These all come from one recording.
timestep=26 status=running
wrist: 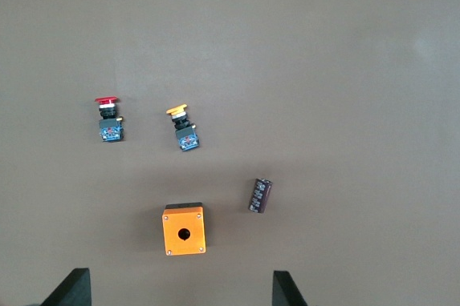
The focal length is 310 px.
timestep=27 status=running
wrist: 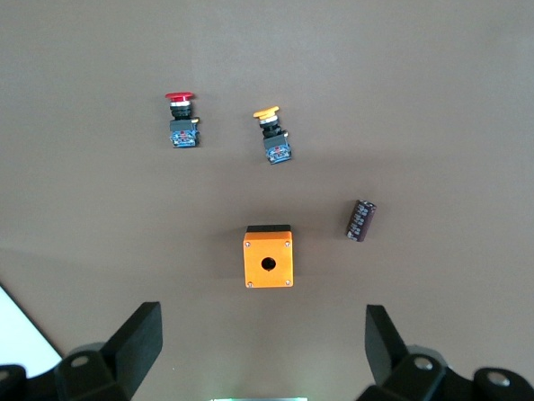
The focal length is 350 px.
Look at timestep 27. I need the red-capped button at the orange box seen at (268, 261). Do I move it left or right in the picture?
right
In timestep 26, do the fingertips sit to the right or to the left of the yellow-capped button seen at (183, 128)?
right
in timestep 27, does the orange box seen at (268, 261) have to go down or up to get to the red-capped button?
up
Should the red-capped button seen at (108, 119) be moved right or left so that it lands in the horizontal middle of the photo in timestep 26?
right
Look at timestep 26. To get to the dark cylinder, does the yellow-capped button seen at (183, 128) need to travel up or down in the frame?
down
